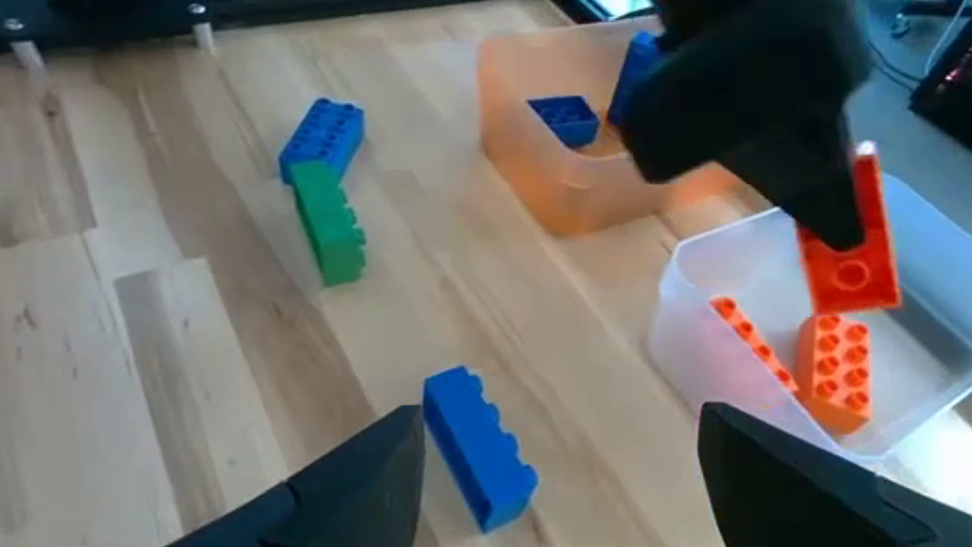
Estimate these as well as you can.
With respect to the gripper tips, the lateral displacement of the orange bin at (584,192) is 1 in right.
To line the gripper up with the green block at (335,232), it needs to move 4 in left.
Depth-wise, along the approach, the green block at (335,232) lies in front of the fingers by 8 in.
